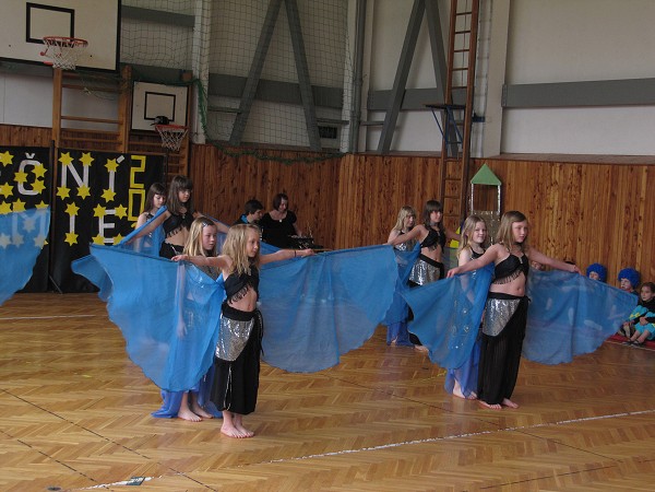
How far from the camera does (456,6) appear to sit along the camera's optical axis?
41.1ft

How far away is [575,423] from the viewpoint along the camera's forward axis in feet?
21.1

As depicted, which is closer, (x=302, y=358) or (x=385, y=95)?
(x=302, y=358)

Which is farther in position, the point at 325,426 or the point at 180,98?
the point at 180,98

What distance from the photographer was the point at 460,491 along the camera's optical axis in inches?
190

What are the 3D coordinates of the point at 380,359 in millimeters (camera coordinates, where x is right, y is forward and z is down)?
(499, 8406, 1064)

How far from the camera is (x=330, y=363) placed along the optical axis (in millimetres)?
6129

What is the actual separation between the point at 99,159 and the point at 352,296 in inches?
246

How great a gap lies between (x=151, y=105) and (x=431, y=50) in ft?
13.9

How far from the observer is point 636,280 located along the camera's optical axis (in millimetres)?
10211

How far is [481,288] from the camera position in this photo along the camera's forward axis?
6848mm

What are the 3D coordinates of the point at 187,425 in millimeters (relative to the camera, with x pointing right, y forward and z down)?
(-910, 5789, 1165)

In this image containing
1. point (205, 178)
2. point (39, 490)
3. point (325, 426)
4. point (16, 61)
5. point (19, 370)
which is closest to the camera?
point (39, 490)

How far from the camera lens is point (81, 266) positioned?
7473 mm

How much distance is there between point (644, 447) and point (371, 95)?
9.40 m

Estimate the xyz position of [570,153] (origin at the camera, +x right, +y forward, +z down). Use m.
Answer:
(3.21, 11.78, -1.22)

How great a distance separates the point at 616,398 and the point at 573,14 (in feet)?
20.7

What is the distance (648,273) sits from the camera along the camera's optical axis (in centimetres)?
1027

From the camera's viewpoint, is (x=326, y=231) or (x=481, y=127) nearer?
(x=481, y=127)

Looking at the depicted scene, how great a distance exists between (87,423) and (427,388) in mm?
2824

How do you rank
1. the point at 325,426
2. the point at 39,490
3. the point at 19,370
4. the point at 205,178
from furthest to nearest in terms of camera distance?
the point at 205,178 → the point at 19,370 → the point at 325,426 → the point at 39,490

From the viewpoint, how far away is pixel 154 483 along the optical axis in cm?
466

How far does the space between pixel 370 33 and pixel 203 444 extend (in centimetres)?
1010
